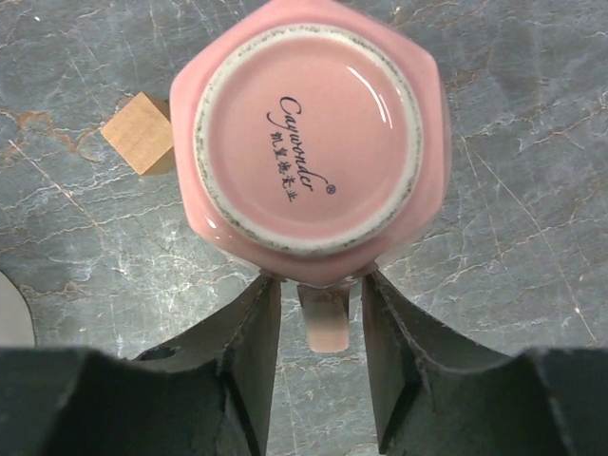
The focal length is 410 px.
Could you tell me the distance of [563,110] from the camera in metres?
0.186

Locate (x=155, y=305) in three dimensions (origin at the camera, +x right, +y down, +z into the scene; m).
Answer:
(-0.074, 0.039, 0.210)

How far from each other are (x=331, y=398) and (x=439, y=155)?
0.157m

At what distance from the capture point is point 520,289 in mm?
200

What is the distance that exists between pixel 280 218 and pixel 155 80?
5.09 inches

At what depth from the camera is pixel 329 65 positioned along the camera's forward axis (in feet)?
0.316

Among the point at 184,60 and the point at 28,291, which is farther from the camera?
the point at 28,291

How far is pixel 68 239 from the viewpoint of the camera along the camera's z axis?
207 mm

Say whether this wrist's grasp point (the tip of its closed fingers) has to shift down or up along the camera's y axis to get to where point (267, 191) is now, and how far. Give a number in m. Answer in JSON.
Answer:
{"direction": "up", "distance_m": 0.026}

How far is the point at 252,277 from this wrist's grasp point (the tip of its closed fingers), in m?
0.065

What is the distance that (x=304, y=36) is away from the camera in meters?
0.095

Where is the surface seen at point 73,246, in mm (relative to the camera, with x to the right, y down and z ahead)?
(-113, 9, 207)

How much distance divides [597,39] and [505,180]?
7.5 centimetres

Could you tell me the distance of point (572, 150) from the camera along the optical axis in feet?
0.618

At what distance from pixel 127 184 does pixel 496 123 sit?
0.583ft

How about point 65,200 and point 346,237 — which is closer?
point 346,237

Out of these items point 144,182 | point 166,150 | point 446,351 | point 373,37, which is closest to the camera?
point 446,351

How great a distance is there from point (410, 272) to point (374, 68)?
12.6 cm

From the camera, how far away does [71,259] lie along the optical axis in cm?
20.8

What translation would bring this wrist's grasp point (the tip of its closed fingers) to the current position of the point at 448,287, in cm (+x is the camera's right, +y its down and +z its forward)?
(6.6, 1.2, 5.2)

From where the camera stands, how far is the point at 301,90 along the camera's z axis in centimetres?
9.8

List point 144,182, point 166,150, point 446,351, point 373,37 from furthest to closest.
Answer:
point 144,182
point 166,150
point 373,37
point 446,351

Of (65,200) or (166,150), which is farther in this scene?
(65,200)

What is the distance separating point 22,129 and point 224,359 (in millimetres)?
188

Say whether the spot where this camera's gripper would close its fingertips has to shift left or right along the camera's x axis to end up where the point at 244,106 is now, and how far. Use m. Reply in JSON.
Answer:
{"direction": "left", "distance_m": 0.020}

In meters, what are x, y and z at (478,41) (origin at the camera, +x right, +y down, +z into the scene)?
(0.080, -0.085, 0.183)

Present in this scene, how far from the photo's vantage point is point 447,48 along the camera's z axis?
184 mm
